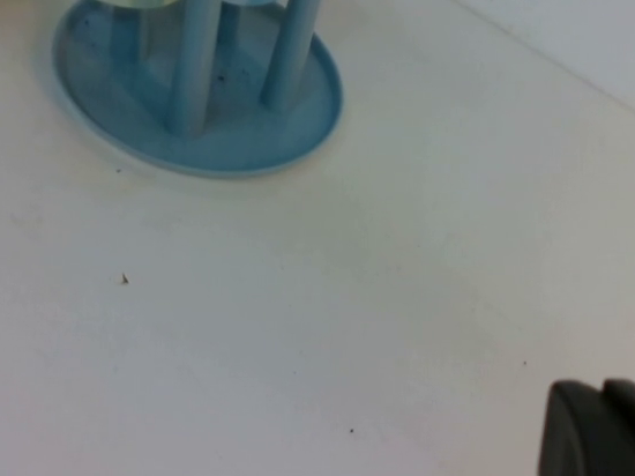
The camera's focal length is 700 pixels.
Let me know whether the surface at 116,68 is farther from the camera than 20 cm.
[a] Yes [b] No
a
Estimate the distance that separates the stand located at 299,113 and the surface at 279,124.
2 cm
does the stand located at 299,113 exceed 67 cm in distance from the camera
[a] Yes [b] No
b
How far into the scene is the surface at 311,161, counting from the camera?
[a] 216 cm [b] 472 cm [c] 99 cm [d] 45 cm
d
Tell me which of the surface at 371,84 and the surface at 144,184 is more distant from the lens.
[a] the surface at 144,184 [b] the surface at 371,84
b
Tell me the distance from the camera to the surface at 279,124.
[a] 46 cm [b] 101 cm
a
